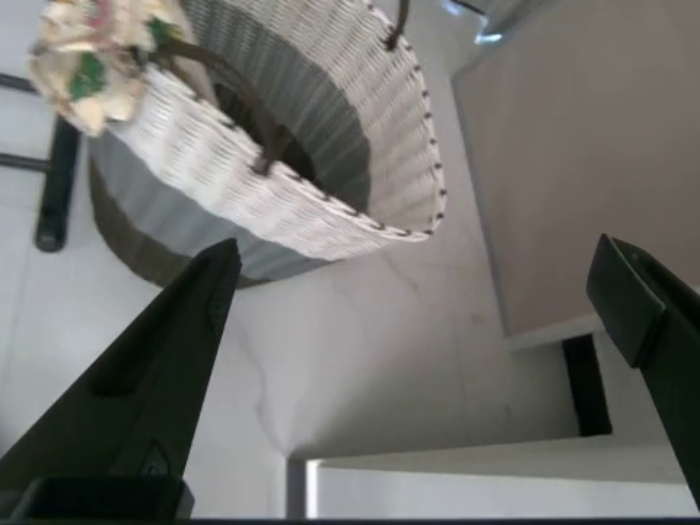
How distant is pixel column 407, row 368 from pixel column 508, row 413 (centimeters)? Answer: 29 cm
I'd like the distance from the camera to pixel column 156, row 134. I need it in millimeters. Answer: 481 mm
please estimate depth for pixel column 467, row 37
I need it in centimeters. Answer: 142 cm
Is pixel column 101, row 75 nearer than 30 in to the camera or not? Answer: Yep
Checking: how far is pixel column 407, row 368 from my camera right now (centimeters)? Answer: 99 cm
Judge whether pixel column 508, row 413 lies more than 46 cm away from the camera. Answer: Yep
